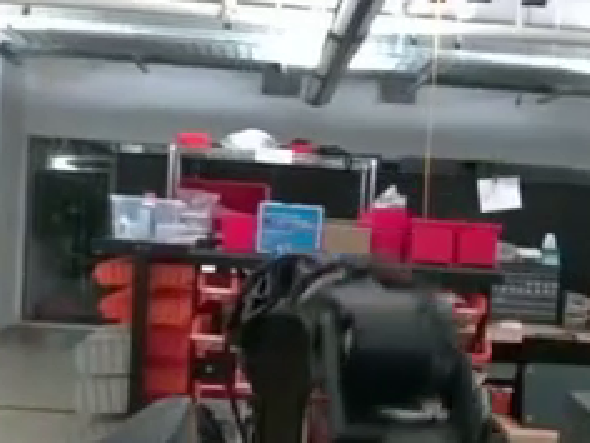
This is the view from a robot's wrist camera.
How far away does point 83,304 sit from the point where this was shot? 5.73 m
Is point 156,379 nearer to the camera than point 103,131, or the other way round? Point 156,379
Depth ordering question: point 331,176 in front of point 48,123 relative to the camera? Yes
